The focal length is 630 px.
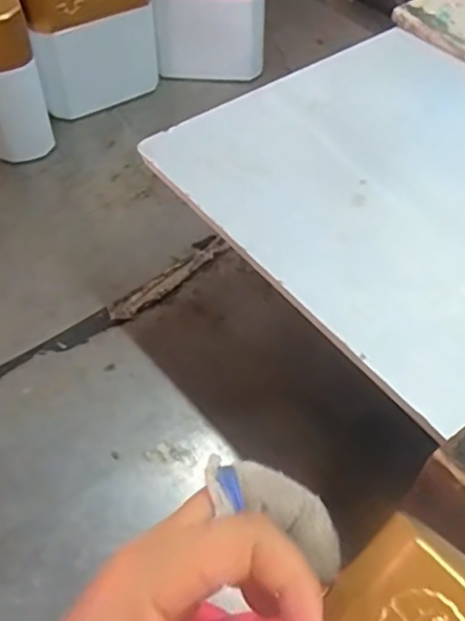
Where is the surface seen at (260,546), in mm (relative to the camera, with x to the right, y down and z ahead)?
(9, 75, 206)

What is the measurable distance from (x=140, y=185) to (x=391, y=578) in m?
0.403

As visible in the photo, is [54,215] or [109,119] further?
[109,119]

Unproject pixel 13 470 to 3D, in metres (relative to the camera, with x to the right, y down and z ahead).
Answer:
(-0.128, 0.093, 0.381)

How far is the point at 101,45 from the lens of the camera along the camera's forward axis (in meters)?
0.539

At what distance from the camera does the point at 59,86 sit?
0.549m

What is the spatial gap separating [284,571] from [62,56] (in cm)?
47.0

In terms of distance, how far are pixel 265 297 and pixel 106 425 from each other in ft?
0.461

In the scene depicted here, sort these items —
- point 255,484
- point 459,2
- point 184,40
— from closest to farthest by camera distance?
point 255,484
point 459,2
point 184,40

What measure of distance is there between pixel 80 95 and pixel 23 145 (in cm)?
7.4

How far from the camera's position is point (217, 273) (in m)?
0.479

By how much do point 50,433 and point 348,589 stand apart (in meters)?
0.239

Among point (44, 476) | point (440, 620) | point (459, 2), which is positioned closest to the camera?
point (440, 620)

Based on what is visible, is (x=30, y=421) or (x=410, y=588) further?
(x=30, y=421)

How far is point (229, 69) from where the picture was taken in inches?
23.22

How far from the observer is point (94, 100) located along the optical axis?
22.72 inches

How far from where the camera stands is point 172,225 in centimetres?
50.1

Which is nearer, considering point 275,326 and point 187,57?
point 275,326

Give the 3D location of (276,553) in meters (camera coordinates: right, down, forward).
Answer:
(0.014, 0.078, 0.207)

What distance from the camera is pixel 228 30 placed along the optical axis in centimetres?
55.4

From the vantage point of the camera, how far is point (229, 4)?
0.535m

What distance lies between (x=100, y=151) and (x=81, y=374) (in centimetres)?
22.5

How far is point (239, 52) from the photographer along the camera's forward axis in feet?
1.891
